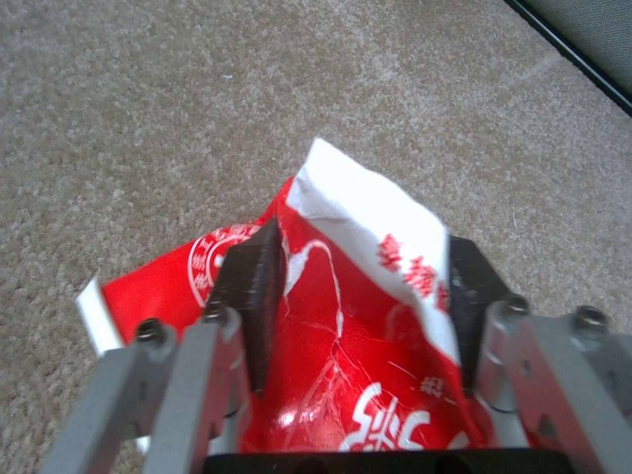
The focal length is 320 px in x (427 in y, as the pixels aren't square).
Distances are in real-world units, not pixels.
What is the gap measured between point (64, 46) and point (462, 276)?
0.20 metres

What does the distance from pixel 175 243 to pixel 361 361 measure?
0.09 metres

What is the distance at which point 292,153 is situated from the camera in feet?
0.59

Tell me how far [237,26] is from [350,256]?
0.16m

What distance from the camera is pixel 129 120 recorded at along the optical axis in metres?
0.16

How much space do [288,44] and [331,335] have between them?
6.59 inches

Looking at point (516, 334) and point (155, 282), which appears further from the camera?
point (155, 282)

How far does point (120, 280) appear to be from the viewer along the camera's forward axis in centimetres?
12.3

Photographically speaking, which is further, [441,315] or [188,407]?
[441,315]

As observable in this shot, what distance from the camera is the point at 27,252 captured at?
12.1cm

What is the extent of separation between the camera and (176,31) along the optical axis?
0.640 ft

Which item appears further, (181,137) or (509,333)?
(181,137)

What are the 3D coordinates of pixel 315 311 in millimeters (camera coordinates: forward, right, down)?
(120, -1, 21)

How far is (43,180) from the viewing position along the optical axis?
0.13 meters

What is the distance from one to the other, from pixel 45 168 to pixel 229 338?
4.59 inches

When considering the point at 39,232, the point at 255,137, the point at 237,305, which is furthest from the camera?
the point at 255,137

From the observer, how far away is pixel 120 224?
0.14m

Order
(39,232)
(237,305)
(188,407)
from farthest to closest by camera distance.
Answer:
(39,232)
(237,305)
(188,407)

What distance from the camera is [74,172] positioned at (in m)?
0.14

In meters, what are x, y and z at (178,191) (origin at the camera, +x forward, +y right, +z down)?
(0.151, -0.066, -0.016)

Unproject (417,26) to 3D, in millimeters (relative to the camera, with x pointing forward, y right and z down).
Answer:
(294, 91, -145)

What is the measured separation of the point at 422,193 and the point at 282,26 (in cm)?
13.4

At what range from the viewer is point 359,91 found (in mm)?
225
